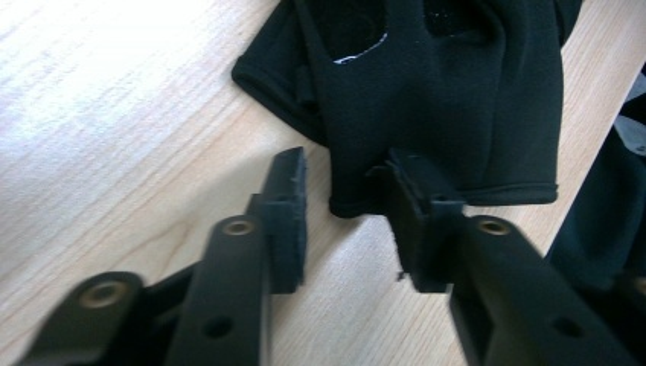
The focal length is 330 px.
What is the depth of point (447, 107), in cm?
10.7
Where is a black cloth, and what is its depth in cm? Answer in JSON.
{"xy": [427, 77], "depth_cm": 10.5}
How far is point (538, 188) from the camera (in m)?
0.121
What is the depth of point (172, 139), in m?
0.098
